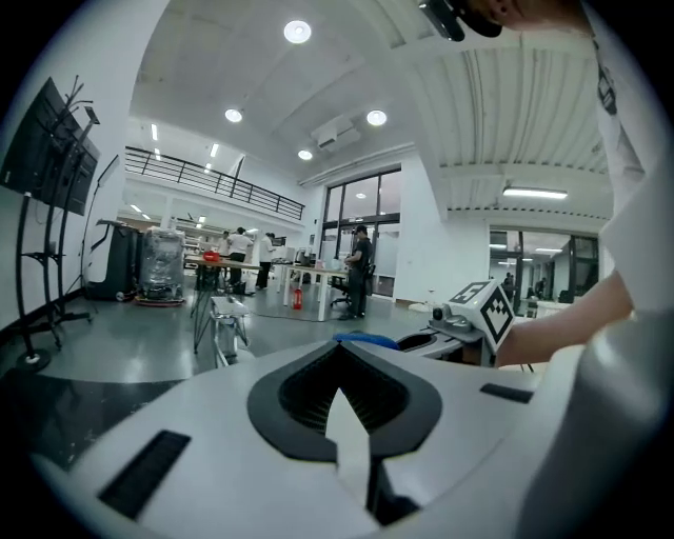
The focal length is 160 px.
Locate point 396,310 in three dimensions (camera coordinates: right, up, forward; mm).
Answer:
(1388, -1061, 3533)

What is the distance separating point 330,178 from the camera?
242.48 inches

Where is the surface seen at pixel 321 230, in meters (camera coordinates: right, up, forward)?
(-0.679, 1.517, 6.735)

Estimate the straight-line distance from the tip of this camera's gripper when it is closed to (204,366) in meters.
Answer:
1.355

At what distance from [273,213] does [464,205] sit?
6.262 meters

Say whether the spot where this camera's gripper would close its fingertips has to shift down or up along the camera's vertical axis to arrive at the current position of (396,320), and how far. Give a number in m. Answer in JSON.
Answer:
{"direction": "down", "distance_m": 0.957}

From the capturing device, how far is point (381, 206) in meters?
5.164

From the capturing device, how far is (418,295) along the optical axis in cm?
396.4

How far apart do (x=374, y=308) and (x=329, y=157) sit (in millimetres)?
6309

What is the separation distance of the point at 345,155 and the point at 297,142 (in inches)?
79.58

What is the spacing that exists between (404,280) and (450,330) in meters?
4.435

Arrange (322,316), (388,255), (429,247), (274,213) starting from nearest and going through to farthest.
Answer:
(322,316), (429,247), (388,255), (274,213)

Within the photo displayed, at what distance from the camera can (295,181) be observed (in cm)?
679.9

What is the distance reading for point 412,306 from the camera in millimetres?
3720

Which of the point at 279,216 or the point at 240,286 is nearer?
the point at 240,286

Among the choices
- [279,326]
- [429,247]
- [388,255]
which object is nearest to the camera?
[279,326]

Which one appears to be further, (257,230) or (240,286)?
(257,230)

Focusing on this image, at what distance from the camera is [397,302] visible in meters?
4.313

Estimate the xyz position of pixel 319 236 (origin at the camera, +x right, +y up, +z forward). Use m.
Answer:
(-0.765, 1.236, 6.708)

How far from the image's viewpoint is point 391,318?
2797 millimetres

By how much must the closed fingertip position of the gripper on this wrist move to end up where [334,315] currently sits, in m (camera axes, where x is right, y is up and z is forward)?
(-0.061, -0.814, 2.549)

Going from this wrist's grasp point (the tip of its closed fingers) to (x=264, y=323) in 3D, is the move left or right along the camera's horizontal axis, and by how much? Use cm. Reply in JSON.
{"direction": "left", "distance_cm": 93.1}

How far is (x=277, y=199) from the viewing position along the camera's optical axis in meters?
6.029

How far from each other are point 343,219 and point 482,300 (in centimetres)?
629.6

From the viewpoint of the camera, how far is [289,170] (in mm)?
6120

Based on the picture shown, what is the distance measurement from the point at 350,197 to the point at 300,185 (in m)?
2.674

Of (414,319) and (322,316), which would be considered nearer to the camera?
(322,316)
